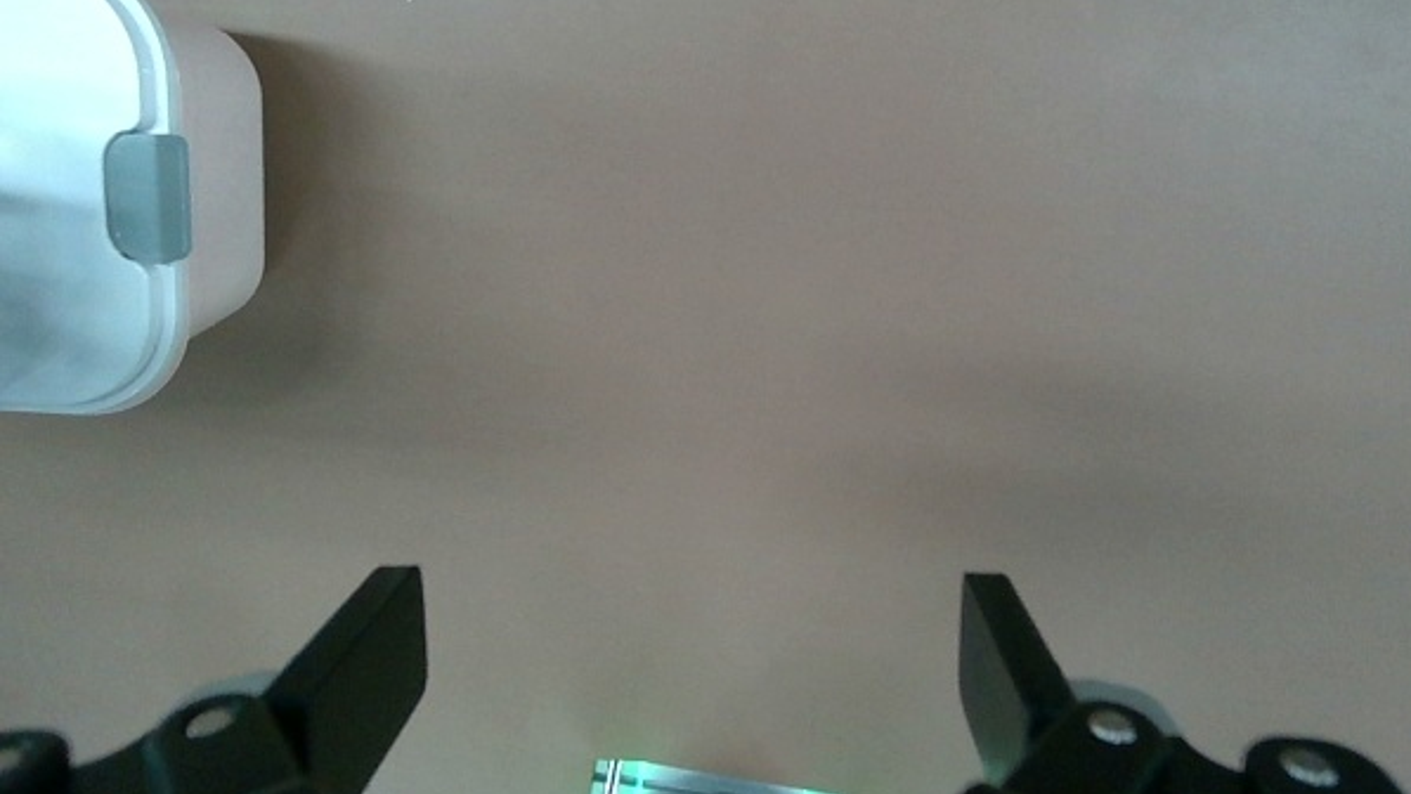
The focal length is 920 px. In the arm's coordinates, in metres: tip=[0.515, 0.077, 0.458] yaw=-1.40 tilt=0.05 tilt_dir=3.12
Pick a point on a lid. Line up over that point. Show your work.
Lid: at (90, 142)
Spot straight below the gripper: (746, 239)
Gap right in the image ≈ -0.317 m
Gap up in the image ≈ 0.074 m
Image right, in the arm's axes = (cos(yaw), sin(yaw)) = (cos(-1.40), sin(-1.40)) = (0.170, -0.985)
Image up, in the arm's axes = (-sin(yaw), cos(yaw)) = (0.985, 0.170)
Move = gap right × image right + gap up × image up = -0.317 × (0.170, -0.985) + 0.074 × (0.985, 0.170) = (0.019, 0.325) m
Goal = tip + move = (0.515, 0.077) + (0.019, 0.325) = (0.534, 0.402) m
Distance to move = √(0.019² + 0.325²) = 0.326 m
Lined up already (within 0.02 m)? 0.326 ≥ 0.02, so no
